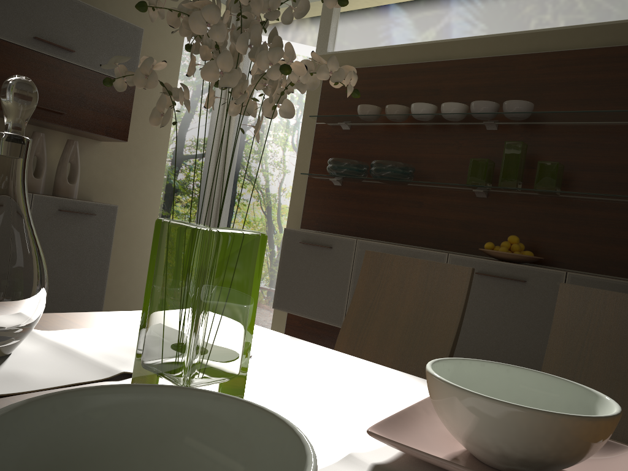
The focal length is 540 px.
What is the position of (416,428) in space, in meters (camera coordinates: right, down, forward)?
(0.14, 0.26, 0.73)

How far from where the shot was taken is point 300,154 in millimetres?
4245

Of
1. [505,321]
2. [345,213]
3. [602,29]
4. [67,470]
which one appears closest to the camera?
[67,470]

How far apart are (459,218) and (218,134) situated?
249 centimetres

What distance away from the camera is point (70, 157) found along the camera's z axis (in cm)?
360

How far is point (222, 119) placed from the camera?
493 centimetres

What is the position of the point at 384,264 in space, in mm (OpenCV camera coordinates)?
(214, 87, 1661)

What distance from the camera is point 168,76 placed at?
432 cm

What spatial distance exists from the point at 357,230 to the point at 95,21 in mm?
2182

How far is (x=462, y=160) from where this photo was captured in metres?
3.37

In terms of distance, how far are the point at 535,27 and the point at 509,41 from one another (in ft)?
0.64

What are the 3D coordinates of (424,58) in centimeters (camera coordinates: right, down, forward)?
(74, -118, 364)

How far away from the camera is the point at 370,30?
407cm

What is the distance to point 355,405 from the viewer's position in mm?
866

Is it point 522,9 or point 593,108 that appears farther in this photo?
point 522,9

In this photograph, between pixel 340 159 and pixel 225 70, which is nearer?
pixel 225 70

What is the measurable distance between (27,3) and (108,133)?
86 centimetres

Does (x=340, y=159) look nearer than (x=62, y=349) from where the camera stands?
No

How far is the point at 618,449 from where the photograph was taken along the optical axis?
0.74m

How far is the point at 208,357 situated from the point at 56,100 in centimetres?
317

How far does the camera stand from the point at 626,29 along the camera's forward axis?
114 inches

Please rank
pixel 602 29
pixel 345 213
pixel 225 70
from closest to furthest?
pixel 225 70 < pixel 602 29 < pixel 345 213

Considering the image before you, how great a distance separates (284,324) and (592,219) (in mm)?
2289
